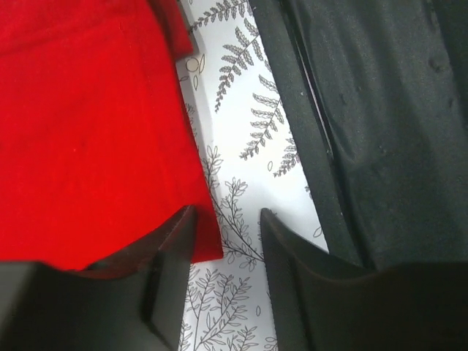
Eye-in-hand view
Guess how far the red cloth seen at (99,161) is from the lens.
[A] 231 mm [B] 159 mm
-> B
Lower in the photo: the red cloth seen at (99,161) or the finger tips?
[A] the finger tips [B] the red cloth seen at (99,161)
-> A
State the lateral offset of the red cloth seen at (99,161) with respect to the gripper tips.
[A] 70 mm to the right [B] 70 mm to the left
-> B
